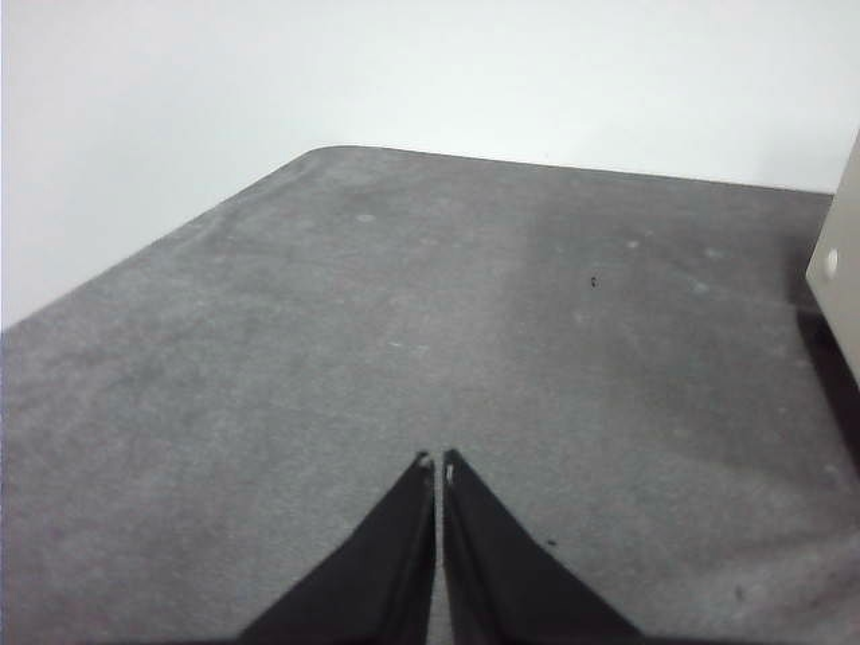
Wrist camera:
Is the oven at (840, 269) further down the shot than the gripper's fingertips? no
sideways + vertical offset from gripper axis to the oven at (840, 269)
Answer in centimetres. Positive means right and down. 23.0, 2.4
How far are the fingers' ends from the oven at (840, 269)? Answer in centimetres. 33.1
